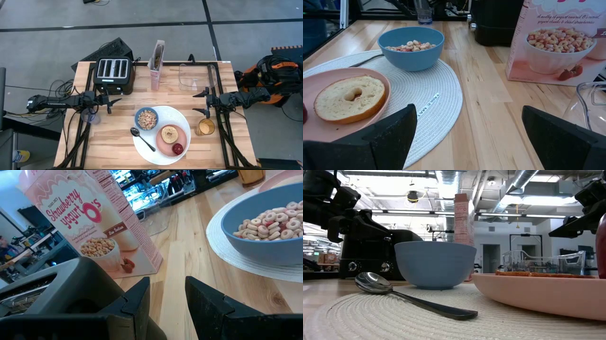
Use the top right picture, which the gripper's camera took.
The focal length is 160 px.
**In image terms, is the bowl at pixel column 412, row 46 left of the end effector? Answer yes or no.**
Yes

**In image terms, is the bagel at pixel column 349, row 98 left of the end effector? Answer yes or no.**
Yes

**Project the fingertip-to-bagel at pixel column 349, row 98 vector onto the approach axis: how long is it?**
14.9 centimeters

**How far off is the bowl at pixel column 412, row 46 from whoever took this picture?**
35.5 centimeters

